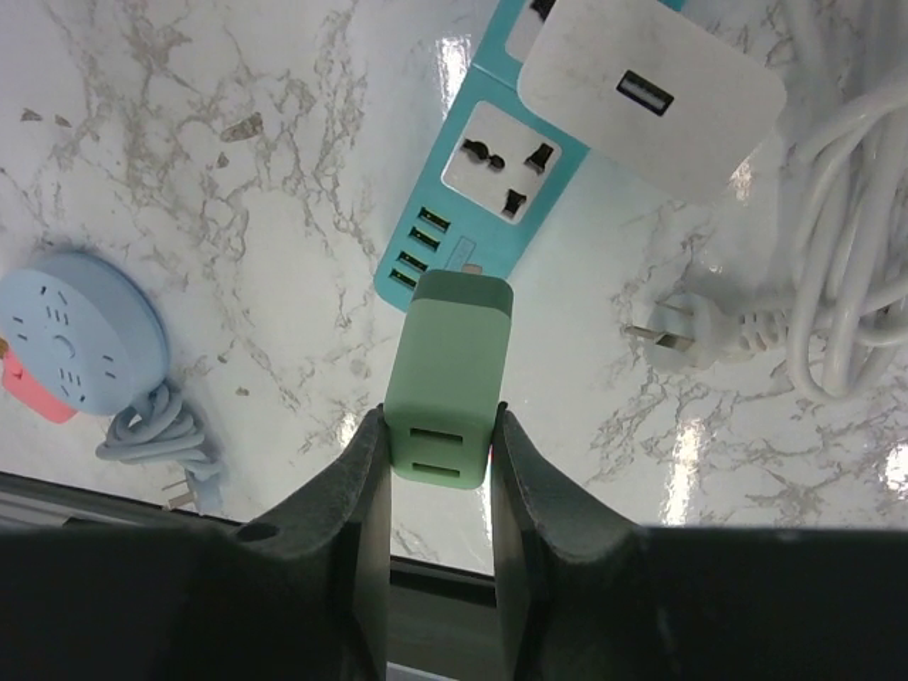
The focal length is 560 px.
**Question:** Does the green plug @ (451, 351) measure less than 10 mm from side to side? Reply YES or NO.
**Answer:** NO

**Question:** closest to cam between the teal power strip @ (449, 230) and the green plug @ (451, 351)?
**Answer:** the green plug

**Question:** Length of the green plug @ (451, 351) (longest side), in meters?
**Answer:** around 0.054 m

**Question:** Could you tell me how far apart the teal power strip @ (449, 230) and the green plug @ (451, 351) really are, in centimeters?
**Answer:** around 9.6 cm

